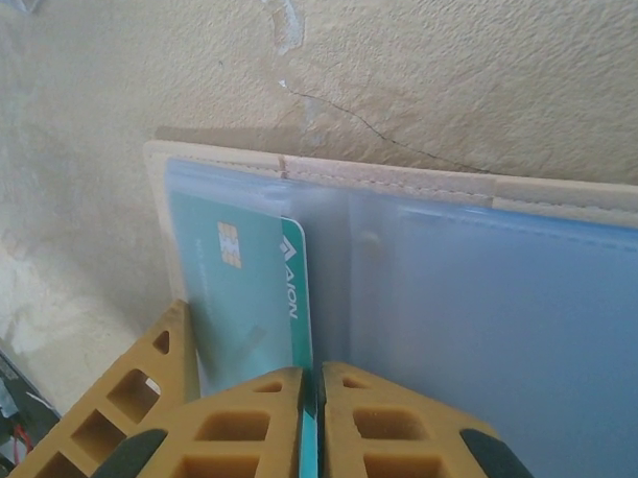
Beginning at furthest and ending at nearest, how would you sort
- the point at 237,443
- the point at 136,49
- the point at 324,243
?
1. the point at 136,49
2. the point at 324,243
3. the point at 237,443

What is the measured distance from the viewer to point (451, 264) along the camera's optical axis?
0.255ft

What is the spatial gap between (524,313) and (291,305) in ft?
0.16

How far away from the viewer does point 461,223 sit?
74 millimetres

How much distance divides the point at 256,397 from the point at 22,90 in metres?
0.18

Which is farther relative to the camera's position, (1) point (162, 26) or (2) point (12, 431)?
(2) point (12, 431)

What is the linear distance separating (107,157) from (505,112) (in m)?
0.14

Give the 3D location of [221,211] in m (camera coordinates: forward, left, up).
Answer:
(0.105, 0.025, 0.007)

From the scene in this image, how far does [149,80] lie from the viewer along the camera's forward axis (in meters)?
0.12

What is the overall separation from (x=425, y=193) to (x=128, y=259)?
12.9 cm

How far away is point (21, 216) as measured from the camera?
223mm

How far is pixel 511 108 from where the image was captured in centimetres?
6.7

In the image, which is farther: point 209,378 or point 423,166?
point 209,378

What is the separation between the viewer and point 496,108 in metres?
0.07

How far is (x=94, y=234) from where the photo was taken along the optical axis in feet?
0.57

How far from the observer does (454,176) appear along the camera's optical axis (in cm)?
7.4

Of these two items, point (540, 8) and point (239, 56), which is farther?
point (239, 56)

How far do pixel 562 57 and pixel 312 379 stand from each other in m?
0.08

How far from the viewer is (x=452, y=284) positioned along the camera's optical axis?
79mm

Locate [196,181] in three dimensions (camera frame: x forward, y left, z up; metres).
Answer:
(0.112, 0.034, 0.016)

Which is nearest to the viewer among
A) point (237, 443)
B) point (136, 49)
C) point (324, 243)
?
point (237, 443)

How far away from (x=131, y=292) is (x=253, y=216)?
100mm

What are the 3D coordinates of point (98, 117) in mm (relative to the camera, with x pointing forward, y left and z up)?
(144, 79, 43)
